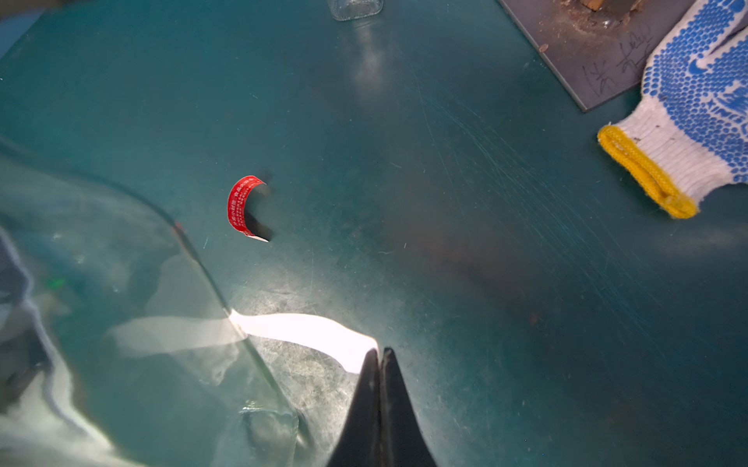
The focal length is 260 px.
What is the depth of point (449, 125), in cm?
22.7
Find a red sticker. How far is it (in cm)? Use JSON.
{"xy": [250, 182], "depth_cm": 23.7}
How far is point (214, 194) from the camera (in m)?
0.249
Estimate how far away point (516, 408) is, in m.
0.177
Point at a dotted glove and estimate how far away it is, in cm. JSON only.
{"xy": [679, 143], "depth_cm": 18.8}
